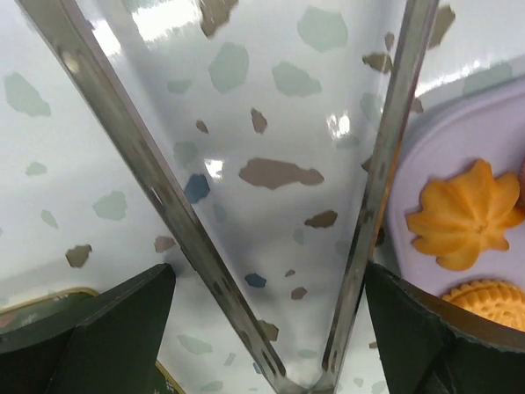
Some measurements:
[request] If the orange flower cookie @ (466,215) were pushed sideways toward the image's middle, would it go right or left?
[reply] Left
[request] Would rotating the camera to the right push the orange flower cookie further from the centre of view?
[reply] No
